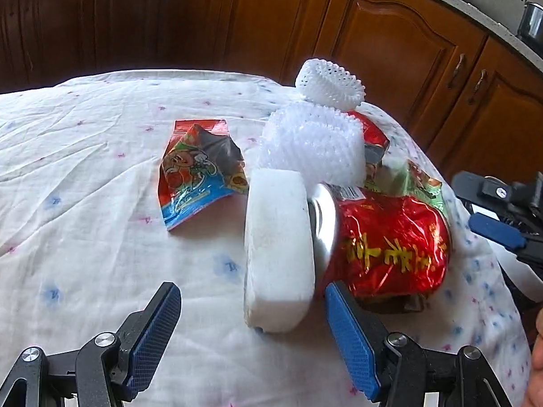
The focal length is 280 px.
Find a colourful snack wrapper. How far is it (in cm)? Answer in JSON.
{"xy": [197, 172], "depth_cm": 17.9}
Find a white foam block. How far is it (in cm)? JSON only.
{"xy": [280, 252], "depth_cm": 11.8}
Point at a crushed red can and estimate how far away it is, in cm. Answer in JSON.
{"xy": [389, 250], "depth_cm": 13.2}
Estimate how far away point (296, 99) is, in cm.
32.4
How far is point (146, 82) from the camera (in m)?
0.29
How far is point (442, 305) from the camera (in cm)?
16.6
